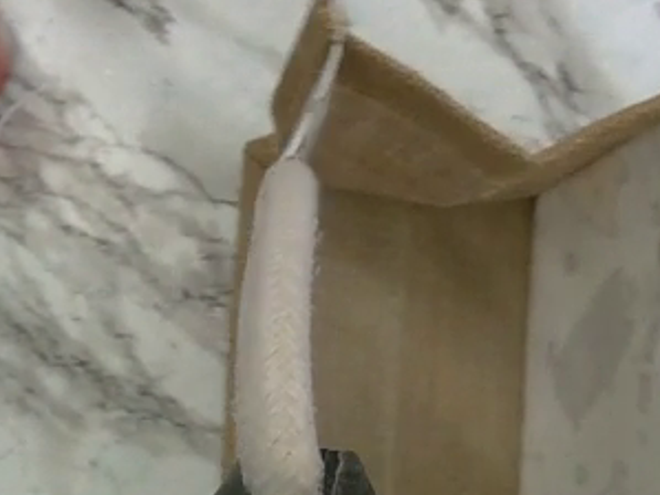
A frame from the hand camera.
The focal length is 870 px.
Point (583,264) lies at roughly 32 cm from the camera.
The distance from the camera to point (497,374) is 36 cm.
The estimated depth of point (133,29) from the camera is 38 cm.
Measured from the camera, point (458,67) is 40 cm away.
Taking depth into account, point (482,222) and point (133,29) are 17 cm apart.
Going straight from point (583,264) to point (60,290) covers 21 cm.
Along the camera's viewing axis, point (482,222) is 37 cm out.
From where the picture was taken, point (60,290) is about 35 cm away.
